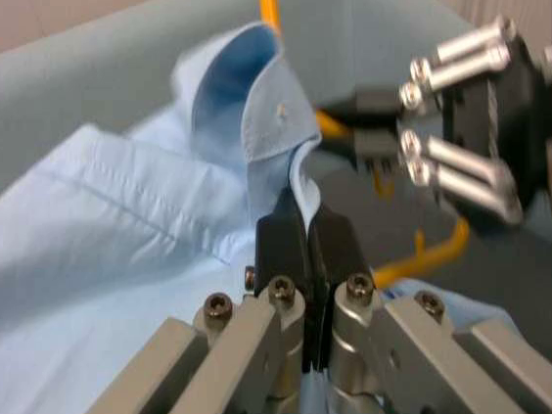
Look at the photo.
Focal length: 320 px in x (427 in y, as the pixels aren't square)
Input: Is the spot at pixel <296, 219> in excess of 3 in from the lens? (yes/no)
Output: Yes
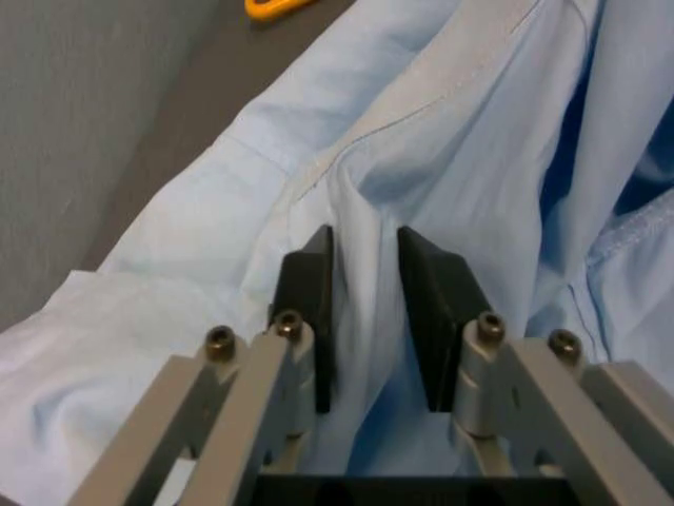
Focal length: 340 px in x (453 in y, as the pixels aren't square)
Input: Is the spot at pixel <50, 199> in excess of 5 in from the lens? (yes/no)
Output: Yes
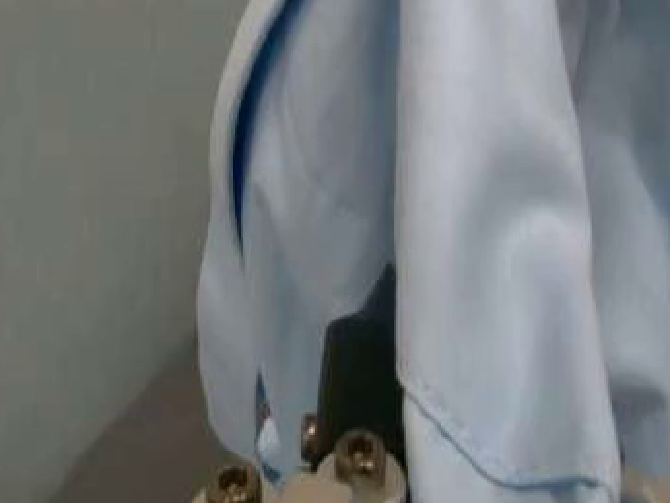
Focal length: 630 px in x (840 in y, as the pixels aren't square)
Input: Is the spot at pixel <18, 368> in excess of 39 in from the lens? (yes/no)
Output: No
